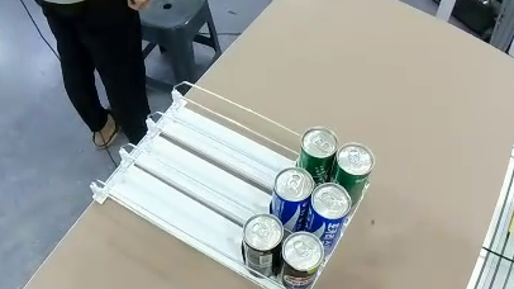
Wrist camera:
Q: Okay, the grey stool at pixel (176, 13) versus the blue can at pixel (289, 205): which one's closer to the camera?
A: blue can
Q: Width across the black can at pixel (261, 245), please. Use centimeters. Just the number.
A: 4.9
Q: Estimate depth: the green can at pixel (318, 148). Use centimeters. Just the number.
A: 60.2
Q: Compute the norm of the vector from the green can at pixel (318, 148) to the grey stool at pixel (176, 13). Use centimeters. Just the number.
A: 126.7
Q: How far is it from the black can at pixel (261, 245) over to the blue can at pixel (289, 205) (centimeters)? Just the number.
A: 6.4
